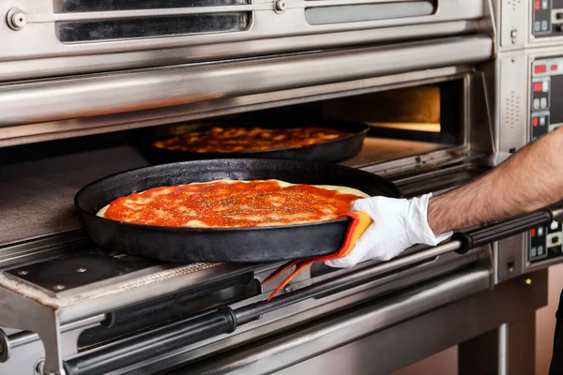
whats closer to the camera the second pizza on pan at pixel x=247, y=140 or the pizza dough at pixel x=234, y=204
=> the pizza dough
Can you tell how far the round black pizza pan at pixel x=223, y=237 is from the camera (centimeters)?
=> approximately 139.9 cm
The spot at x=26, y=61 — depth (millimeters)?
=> approximately 1460 mm
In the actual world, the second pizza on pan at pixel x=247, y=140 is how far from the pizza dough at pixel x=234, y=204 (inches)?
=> approximately 18.3 in
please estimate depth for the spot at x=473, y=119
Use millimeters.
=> approximately 2024 mm
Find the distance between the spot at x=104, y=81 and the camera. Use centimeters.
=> approximately 151.0 cm
